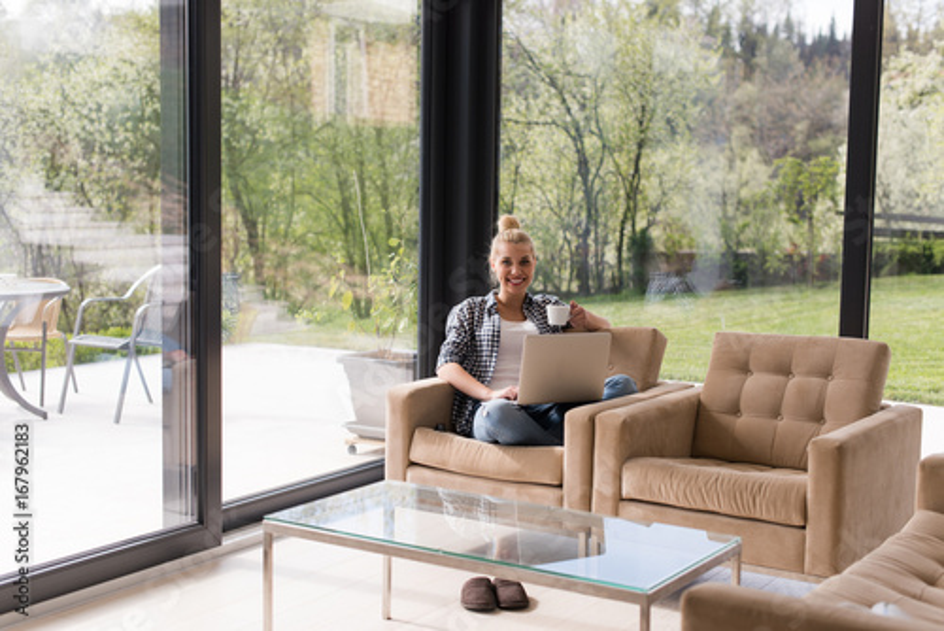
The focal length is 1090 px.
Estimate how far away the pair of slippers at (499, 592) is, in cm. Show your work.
Endpoints: (460, 597), (529, 598)
Actual span ≈ 21.9 cm
Apparent span = √((529 - 460)² + (598 - 597)²) = 69 px
Depth = focal length · actual span / apparent span = 1090 · 21.9 / 69 = 346.0 cm
